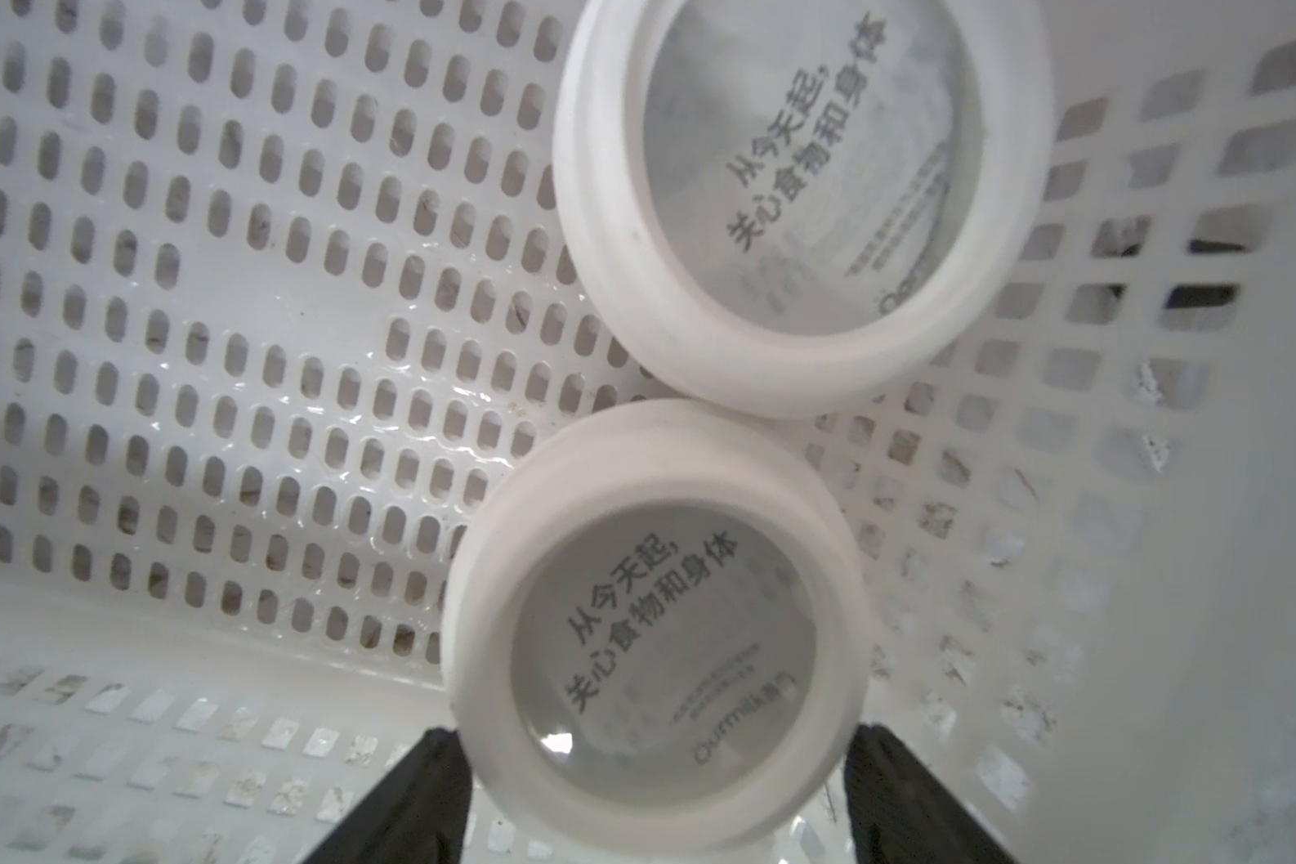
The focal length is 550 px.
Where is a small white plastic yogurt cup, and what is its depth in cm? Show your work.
Location: (844, 221)
Opposite edges: (556, 185), (1042, 185)
Size in pixels = 1042 − 556 = 486 px
Real size ≈ 6.4 cm
Distance from the camera = focal length × real size ÷ size in pixels = 550 × 6.4 ÷ 486 = 7.2 cm
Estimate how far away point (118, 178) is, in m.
0.134
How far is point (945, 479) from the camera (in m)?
0.110
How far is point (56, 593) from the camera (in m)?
0.149
